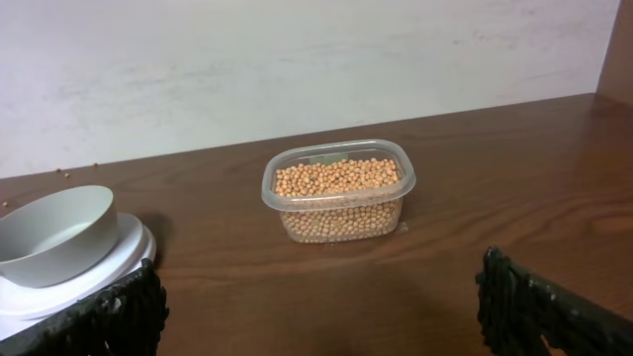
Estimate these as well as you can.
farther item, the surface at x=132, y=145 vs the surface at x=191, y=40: the surface at x=132, y=145
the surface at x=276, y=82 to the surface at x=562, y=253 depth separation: 27 centimetres
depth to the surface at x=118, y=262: 32 centimetres
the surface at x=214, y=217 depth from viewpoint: 43 centimetres
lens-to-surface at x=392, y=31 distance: 54 centimetres
